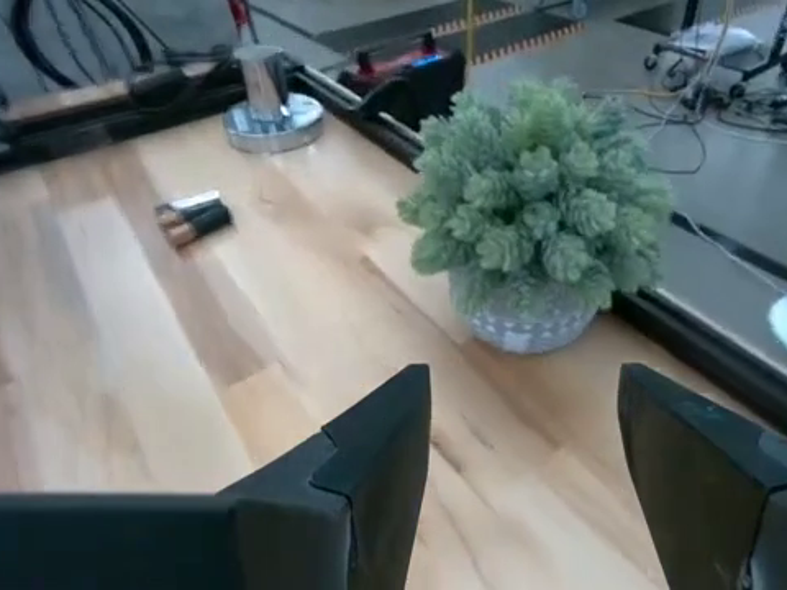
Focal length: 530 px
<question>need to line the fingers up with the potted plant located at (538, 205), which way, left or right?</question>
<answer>right</answer>
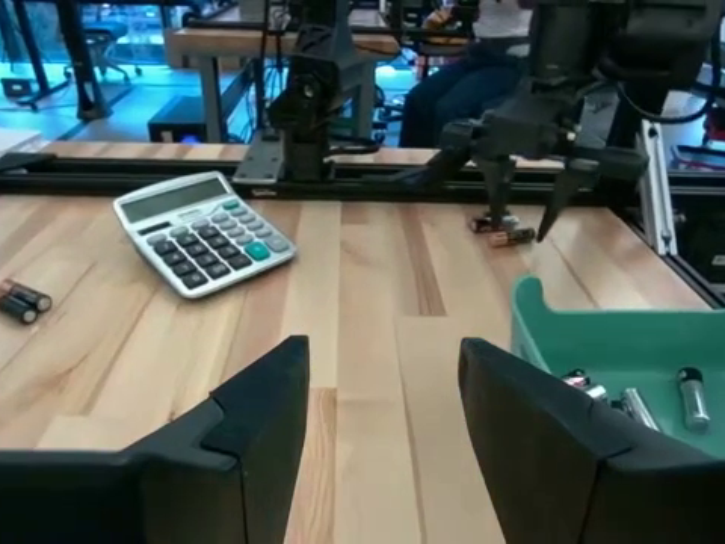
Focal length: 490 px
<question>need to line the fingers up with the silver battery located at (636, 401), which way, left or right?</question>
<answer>right</answer>
